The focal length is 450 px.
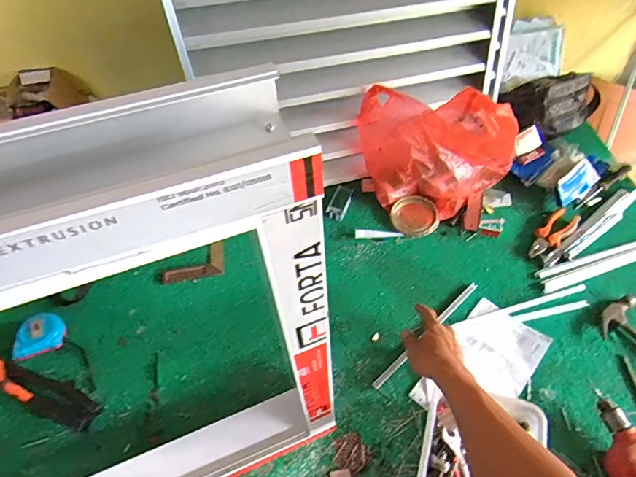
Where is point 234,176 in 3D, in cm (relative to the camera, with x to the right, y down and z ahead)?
(-3.9, -2.9, 21.2)

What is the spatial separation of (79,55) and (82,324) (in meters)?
0.619

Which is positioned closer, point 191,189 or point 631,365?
point 191,189

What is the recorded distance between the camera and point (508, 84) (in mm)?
1103

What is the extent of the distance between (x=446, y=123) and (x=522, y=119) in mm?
409

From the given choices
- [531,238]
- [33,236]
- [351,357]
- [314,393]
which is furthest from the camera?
[531,238]

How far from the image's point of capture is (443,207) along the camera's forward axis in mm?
911

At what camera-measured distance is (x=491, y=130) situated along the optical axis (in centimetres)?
74.2

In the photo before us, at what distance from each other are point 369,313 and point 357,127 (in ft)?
1.208

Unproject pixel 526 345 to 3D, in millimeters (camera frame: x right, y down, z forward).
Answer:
(363, 186, 750)

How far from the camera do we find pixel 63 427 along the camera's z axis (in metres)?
0.713

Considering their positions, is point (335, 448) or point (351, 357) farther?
point (351, 357)

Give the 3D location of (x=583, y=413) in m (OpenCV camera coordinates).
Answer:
(0.417, 0.276, 0.671)

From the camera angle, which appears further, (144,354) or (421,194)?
(421,194)

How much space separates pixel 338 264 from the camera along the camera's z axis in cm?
86.8

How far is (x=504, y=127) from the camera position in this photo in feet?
2.514

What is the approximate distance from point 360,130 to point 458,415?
56.6cm

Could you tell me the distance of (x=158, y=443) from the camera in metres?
0.696

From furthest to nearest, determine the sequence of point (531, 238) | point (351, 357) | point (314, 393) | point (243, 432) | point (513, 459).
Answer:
point (531, 238) > point (351, 357) > point (243, 432) > point (314, 393) > point (513, 459)

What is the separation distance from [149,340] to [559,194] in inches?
33.39

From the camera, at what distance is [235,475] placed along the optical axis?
656 mm

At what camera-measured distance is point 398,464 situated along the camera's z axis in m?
0.656

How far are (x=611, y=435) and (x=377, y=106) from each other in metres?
0.669
